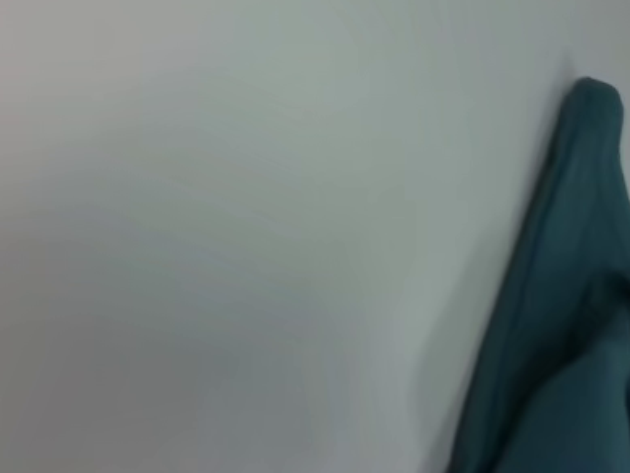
(1) Check the photo: how much farther is the surface at (590, 337) than the surface at (167, 28), in metres? Answer in a sentence.
Solution: With the surface at (167, 28) set to zero depth, the surface at (590, 337) sits at 0.138 m.
(2) Check the photo: how much farther is the surface at (538, 237) than the surface at (157, 93), in metres? Answer in a sentence.
Solution: With the surface at (157, 93) set to zero depth, the surface at (538, 237) sits at 0.135 m.
(3) Check the photo: how much farther is the surface at (321, 311) than the table at (107, 242), in metres? Answer in a sentence.
Solution: With the table at (107, 242) set to zero depth, the surface at (321, 311) sits at 0.049 m.
(4) Check the photo: how much farther is the surface at (276, 368) than the surface at (2, 78), in metres? Answer in a sentence.
Solution: With the surface at (2, 78) set to zero depth, the surface at (276, 368) sits at 0.047 m.
(5) Could you tell me how far apart the surface at (590, 337) and the table at (107, 242) really are, in metres? Answer in a sentence.
Solution: As the crow flies, the surface at (590, 337) to the table at (107, 242) is 0.193 m.
